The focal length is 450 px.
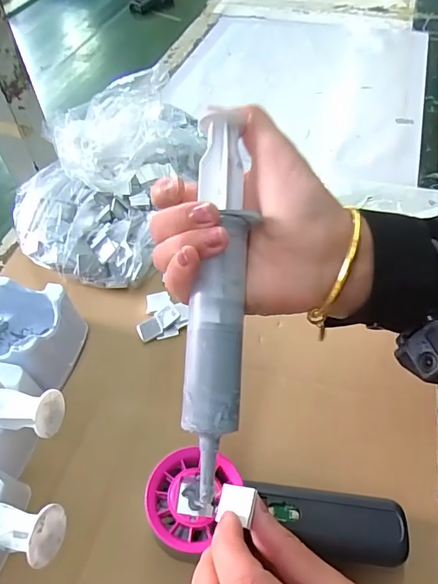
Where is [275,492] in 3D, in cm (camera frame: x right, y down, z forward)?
(3.5, 12.4, 27.7)

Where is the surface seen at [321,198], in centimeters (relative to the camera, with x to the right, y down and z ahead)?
(5.6, -5.1, 24.3)

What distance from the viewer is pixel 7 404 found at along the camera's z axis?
295 mm

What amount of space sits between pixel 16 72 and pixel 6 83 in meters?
0.018

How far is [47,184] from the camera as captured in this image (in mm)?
450

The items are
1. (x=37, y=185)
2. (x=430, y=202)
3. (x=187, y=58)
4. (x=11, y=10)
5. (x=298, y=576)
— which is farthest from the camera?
(x=11, y=10)

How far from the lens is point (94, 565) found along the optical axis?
0.952 ft

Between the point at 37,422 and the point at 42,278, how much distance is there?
18.7 centimetres

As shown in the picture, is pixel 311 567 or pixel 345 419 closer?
pixel 311 567

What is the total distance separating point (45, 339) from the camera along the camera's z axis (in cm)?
33.7

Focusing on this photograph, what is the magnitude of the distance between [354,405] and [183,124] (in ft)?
1.218

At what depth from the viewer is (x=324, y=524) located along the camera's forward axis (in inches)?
10.46

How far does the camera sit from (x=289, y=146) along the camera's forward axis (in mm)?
258

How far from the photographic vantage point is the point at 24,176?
1.522 feet

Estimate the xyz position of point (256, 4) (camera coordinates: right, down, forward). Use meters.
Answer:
(0.076, -0.590, 0.916)

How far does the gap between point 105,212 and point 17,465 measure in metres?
0.239

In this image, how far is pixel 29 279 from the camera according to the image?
17.12 inches

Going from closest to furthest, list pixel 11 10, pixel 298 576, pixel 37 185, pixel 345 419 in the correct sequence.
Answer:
pixel 298 576
pixel 345 419
pixel 37 185
pixel 11 10

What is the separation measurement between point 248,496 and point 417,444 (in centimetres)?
16.3

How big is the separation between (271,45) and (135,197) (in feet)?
1.542

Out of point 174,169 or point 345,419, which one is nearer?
point 345,419

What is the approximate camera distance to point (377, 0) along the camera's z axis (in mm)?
879
